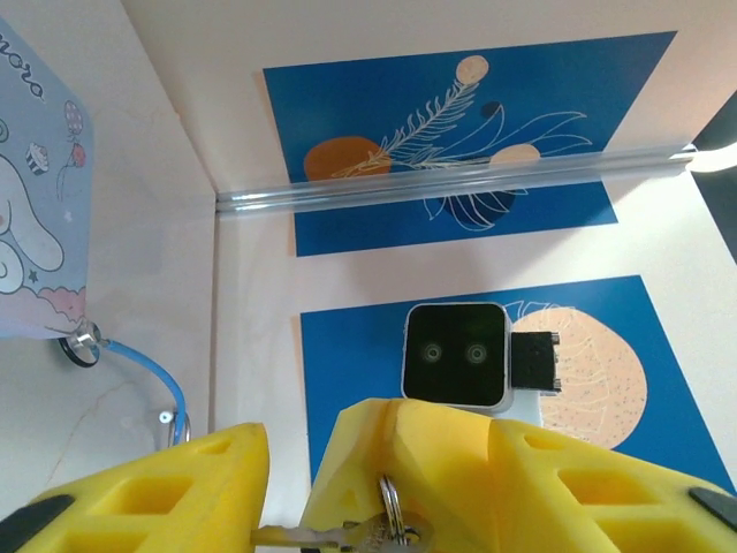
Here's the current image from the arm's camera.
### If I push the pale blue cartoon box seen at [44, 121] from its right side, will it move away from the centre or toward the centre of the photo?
away from the centre

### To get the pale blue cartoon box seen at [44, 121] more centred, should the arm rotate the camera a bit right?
no

